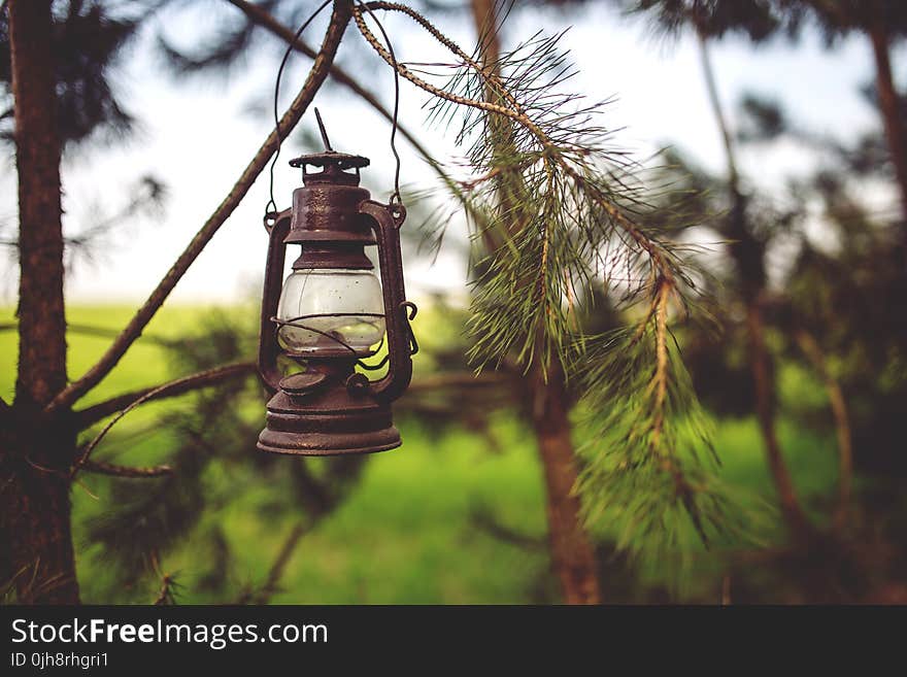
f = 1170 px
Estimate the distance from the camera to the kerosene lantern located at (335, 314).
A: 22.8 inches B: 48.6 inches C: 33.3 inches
C
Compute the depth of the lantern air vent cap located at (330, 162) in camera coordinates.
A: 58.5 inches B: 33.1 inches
B
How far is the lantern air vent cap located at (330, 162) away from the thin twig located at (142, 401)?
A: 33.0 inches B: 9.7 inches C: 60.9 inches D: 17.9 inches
B
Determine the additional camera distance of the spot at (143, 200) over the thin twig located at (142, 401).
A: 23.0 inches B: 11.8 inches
B
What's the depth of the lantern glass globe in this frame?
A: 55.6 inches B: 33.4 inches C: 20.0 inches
B
